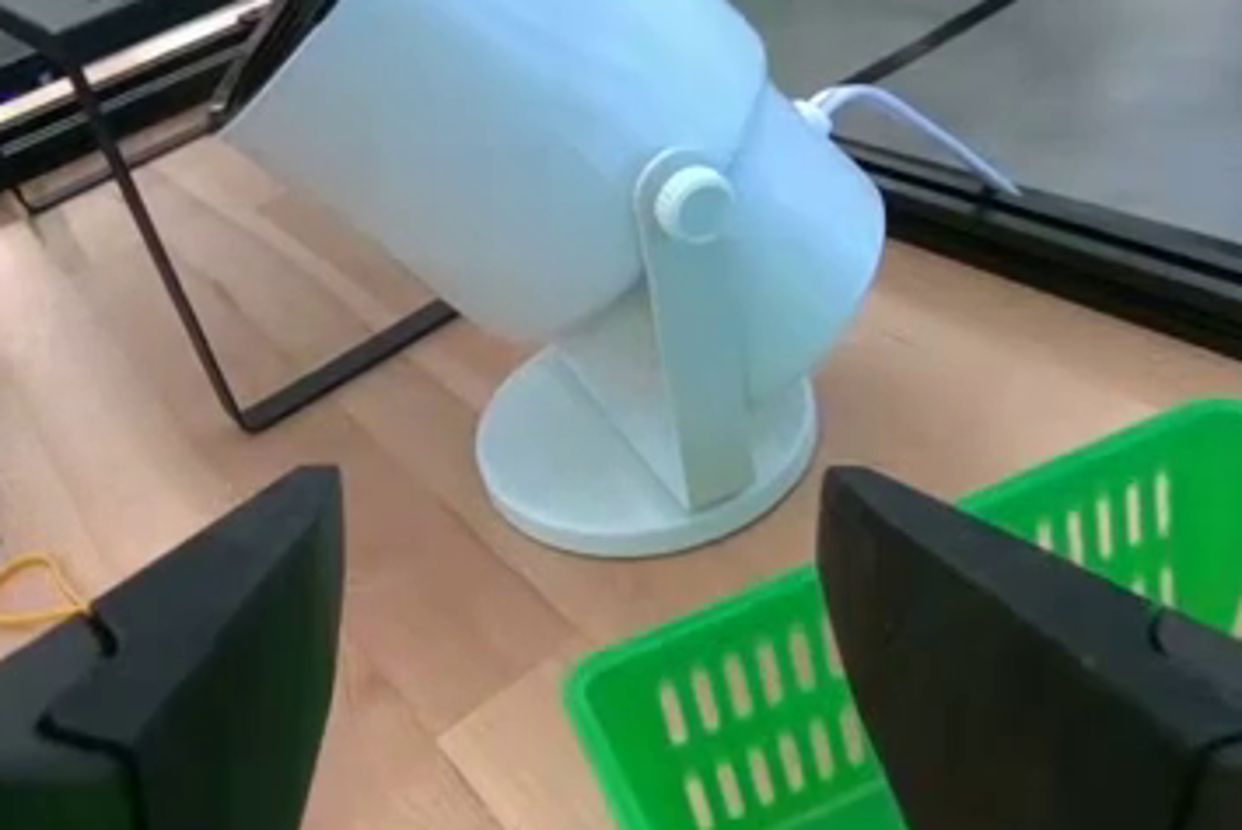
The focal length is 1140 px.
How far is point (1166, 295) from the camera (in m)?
0.33
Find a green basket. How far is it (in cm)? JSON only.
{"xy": [1205, 506], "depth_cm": 23.5}
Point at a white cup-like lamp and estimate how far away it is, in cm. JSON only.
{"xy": [498, 82], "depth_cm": 23.5}
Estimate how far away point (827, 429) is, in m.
0.34
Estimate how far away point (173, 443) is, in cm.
41.8
